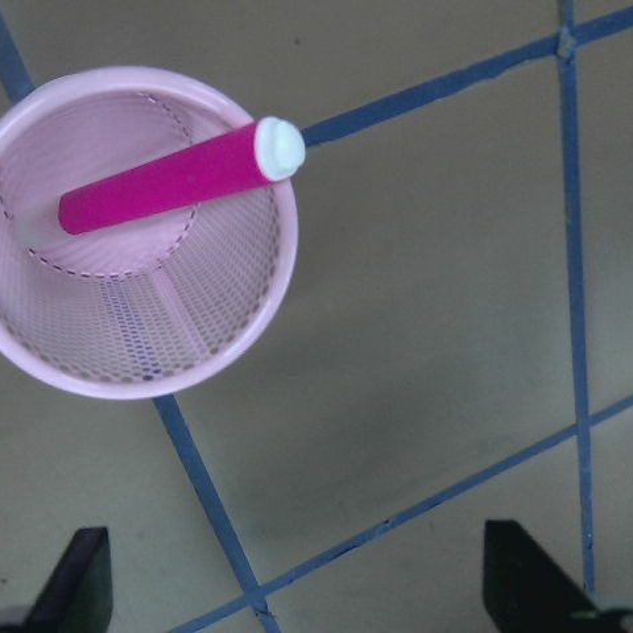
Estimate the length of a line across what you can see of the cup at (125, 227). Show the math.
Actual size ≈ 8.9 cm
Endpoints: (125, 67), (125, 398)
Apparent size = 398 - 67 = 331 px
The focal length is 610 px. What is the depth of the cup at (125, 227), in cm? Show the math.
Depth = focal length × actual size / apparent size = 610 × 8.9 / 331 = 16.4 cm
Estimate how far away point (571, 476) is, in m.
0.419
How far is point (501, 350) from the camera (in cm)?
35.2
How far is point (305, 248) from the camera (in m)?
0.287
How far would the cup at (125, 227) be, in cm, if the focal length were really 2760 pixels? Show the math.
Depth = focal length × actual size / apparent size = 2760 × 8.9 / 331 = 74.2 cm
